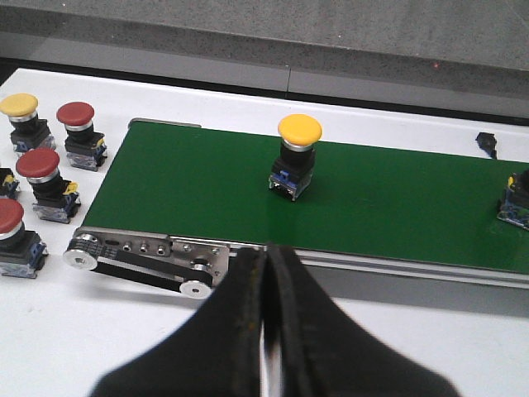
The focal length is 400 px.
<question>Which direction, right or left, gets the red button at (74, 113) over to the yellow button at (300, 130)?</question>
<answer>right</answer>
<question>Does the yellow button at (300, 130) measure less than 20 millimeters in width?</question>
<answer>nope</answer>
